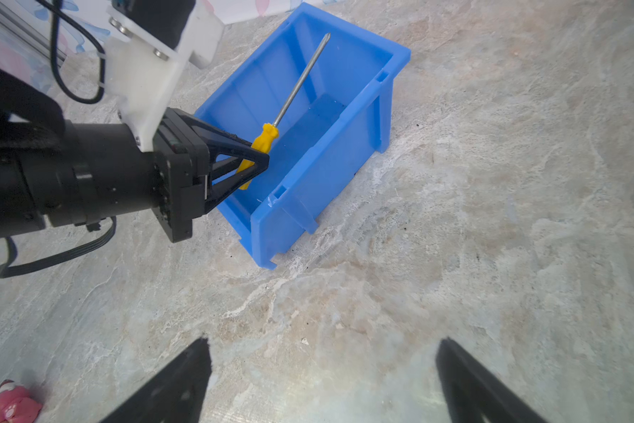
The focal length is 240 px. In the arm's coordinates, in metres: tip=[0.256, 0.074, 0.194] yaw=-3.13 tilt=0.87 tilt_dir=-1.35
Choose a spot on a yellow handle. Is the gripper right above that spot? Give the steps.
Yellow handle: pixel (262, 142)
Where the gripper would land: (363, 328)
Error right in the image ≈ -0.080 m
Error up in the image ≈ 0.161 m
Image right, in the arm's axes = (cos(yaw), sin(yaw)) = (cos(-3.13), sin(-3.13)) = (-1.000, -0.012)
Image up, in the arm's axes = (-sin(yaw), cos(yaw)) = (0.012, -1.000)
Move = error right * image right + error up * image up = -0.080 * (-1.000, -0.012) + 0.161 * (0.012, -1.000) = (0.082, -0.160) m
Target = tip + move = (0.256, 0.074) + (0.082, -0.160) = (0.338, -0.086) m
Distance to move = sqrt(0.082^2 + (-0.160)^2) = 0.180 m
Lined up (within 0.02 m)? 0.180 >= 0.02, so no
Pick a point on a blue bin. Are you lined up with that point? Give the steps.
Blue bin: pixel (333, 127)
Where the gripper would land: (363, 328)
Error right in the image ≈ -0.007 m
Error up in the image ≈ 0.157 m
Image right, in the arm's axes = (cos(yaw), sin(yaw)) = (cos(-3.13), sin(-3.13)) = (-1.000, -0.012)
Image up, in the arm's axes = (-sin(yaw), cos(yaw)) = (0.012, -1.000)
Move = error right * image right + error up * image up = -0.007 * (-1.000, -0.012) + 0.157 * (0.012, -1.000) = (0.009, -0.157) m
Target = tip + move = (0.256, 0.074) + (0.009, -0.157) = (0.265, -0.083) m
Distance to move = sqrt(0.009^2 + (-0.157)^2) = 0.157 m
Lined up (within 0.02 m)? 0.157 >= 0.02, so no
